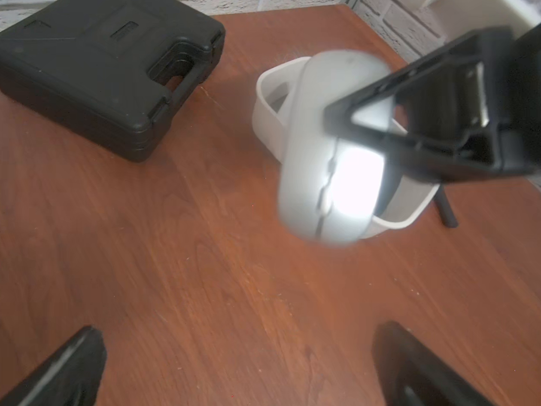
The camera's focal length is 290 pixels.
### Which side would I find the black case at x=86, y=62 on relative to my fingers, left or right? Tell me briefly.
Aligning the TCP with the black case at x=86, y=62 requires a shift to the left.

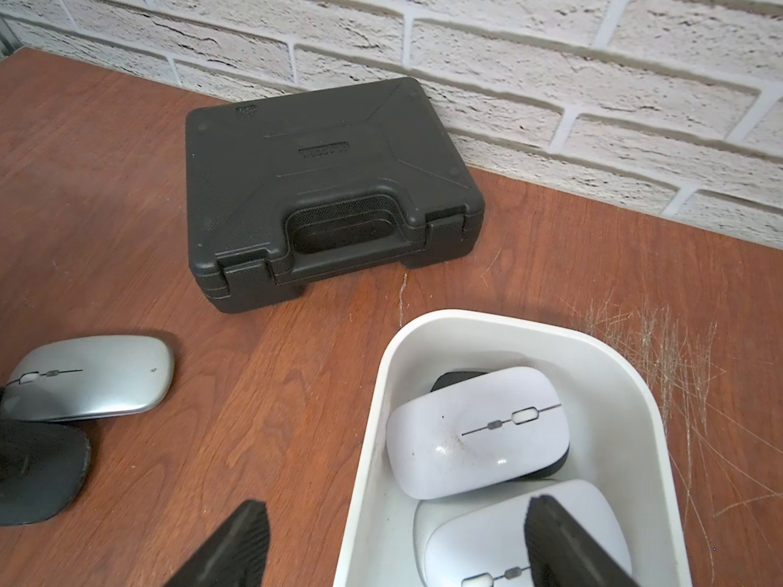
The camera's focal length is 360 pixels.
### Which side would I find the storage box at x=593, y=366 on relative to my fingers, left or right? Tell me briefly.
Aligning the TCP with the storage box at x=593, y=366 requires a shift to the right.

